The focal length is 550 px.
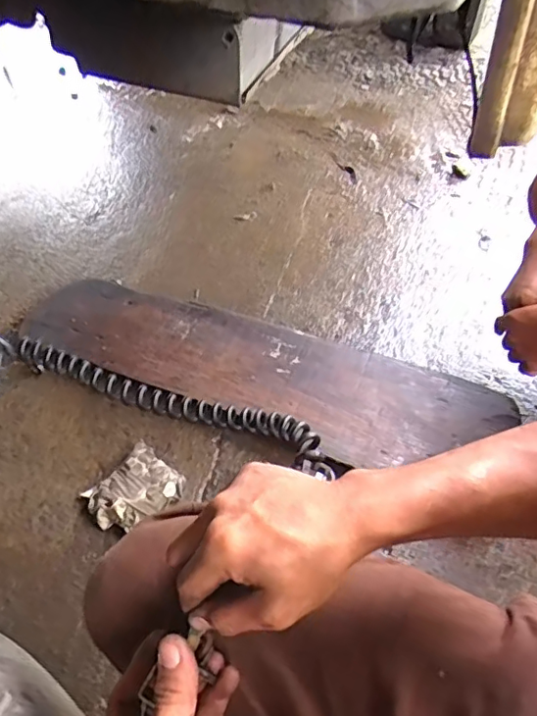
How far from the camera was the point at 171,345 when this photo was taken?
105.7 centimetres

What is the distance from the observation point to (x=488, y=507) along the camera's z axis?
337 mm

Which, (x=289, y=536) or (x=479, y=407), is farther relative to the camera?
(x=479, y=407)

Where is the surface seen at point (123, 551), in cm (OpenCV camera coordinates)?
(-10.8, 14.5, 41.0)

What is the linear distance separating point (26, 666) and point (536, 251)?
2.652 feet

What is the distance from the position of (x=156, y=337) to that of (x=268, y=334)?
22.2 cm

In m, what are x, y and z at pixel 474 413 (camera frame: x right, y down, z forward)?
(0.363, 0.098, 0.963)

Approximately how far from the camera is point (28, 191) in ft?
5.100

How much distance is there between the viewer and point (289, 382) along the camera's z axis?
100.0cm

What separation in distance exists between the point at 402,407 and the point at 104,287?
2.179 ft

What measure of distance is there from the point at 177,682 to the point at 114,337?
0.829 metres

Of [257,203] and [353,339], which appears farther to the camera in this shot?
[257,203]

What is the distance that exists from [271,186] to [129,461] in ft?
3.504

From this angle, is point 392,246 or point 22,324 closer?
point 22,324

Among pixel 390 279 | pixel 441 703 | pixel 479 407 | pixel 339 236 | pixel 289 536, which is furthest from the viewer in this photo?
pixel 339 236

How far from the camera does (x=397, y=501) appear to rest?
330 mm

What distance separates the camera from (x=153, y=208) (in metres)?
1.519

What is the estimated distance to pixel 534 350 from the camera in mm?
748

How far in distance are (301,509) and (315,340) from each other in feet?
2.546

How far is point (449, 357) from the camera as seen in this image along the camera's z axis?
1126 millimetres

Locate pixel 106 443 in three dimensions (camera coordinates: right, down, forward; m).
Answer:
(-0.279, 0.148, 0.941)

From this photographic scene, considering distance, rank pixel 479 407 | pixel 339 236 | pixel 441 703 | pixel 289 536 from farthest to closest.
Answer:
1. pixel 339 236
2. pixel 479 407
3. pixel 441 703
4. pixel 289 536

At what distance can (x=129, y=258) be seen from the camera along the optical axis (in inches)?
53.65
